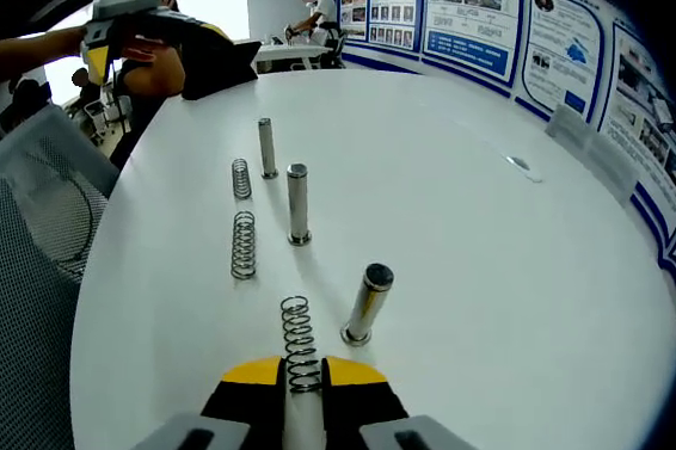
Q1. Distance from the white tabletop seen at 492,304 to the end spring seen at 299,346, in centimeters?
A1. 13.4 cm

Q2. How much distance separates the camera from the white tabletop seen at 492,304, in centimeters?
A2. 13.6 cm

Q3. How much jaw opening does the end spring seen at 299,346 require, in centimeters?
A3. 1.6 cm

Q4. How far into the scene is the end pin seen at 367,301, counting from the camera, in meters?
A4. 0.094 m

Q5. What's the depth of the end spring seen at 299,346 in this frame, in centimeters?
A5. 12.7 cm

